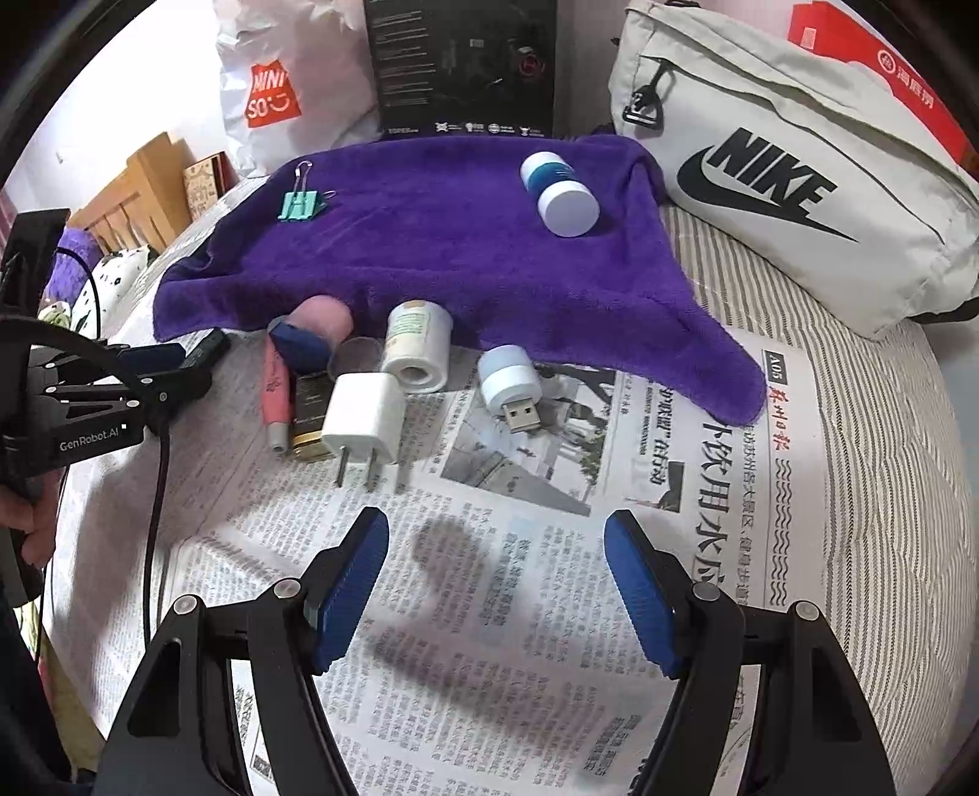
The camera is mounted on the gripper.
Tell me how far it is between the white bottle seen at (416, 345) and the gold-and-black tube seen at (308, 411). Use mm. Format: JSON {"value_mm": 58}
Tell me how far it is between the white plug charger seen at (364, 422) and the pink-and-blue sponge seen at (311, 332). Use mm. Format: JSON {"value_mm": 56}
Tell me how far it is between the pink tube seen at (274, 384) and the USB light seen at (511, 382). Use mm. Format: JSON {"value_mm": 114}
